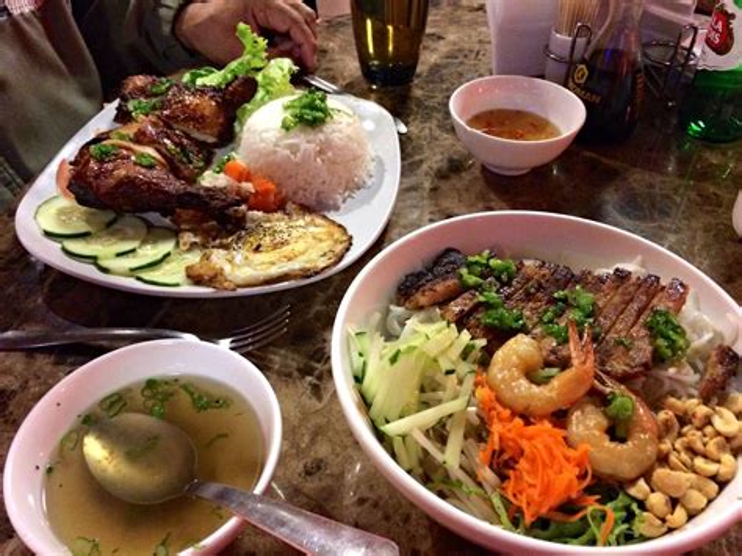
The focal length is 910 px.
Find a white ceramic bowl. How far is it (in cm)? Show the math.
Location: (515, 99)
Endpoints: (451, 116), (584, 121)
Span in pixels = sqrt((584 - 451)**2 + (121 - 116)**2) = 133 px
True span ~ 9.7 cm
Distance from the camera = focal length * true span / span in pixels = 910 * 9.7 / 133 = 66.4 cm
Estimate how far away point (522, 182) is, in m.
0.655
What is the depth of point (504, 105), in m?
0.684
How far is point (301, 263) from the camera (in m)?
0.568
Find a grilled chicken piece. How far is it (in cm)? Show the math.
Location: (143, 184)
Endpoints: (71, 165), (243, 212)
Span in pixels = sqrt((243 - 71)**2 + (212 - 165)**2) = 178 px
True span ~ 11.9 cm
Distance from the camera = focal length * true span / span in pixels = 910 * 11.9 / 178 = 60.8 cm
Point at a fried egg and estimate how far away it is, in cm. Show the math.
Location: (271, 251)
Endpoints: (187, 271), (346, 231)
Span in pixels = sqrt((346 - 187)**2 + (271 - 231)**2) = 164 px
True span ~ 10.6 cm
Distance from the camera = focal length * true span / span in pixels = 910 * 10.6 / 164 = 58.8 cm
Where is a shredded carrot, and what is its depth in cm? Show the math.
Location: (533, 459)
Endpoints: (476, 381), (606, 536)
Span in pixels = sqrt((606 - 476)**2 + (536 - 381)**2) = 202 px
True span ~ 9.4 cm
Distance from the camera = focal length * true span / span in pixels = 910 * 9.4 / 202 = 42.3 cm
